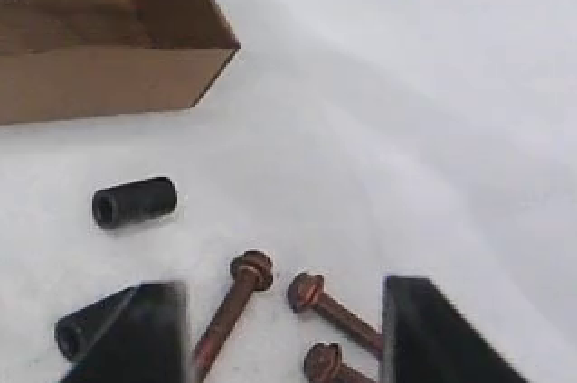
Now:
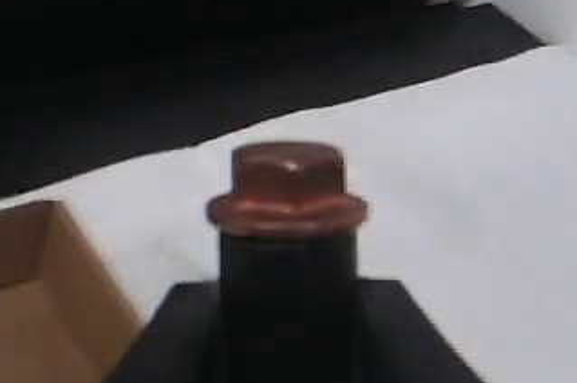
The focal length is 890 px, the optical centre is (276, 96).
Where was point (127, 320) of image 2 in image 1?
out of view
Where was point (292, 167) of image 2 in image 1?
moved
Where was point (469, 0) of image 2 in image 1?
out of view
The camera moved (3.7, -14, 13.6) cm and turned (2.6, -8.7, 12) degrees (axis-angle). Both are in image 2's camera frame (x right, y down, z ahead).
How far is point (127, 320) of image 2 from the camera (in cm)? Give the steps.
In image 1: out of view, so can't triangulate
Estimated depth: about 34.2 cm
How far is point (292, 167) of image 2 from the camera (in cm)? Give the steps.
In image 1: it moved, so can't triangulate
Estimated depth: about 10.5 cm
